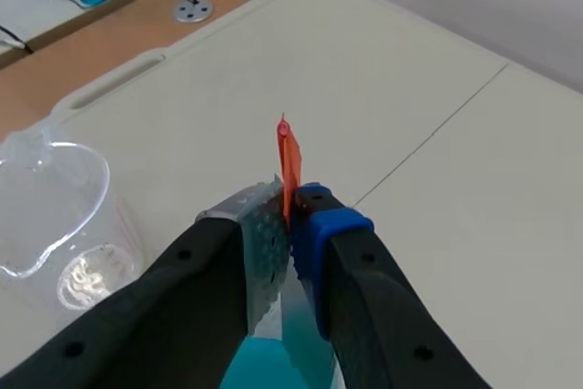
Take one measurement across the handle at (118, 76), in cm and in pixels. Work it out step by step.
Physical size ≈ 12.8 cm
Endpoints: (50, 116), (162, 51)
Size in the image = √((162 − 50)² + (116 − 51)²) = 129 px
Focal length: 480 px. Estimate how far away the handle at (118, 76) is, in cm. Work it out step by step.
Depth = focal length × physical size / size in the image = 480 × 12.8 / 129 = 47.6 cm
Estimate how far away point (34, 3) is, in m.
0.908
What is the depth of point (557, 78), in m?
0.592
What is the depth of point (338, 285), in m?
0.095
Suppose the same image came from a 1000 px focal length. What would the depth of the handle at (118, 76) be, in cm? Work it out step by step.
Depth = focal length × physical size / size in the image = 1000 × 12.8 / 129 = 99.2 cm
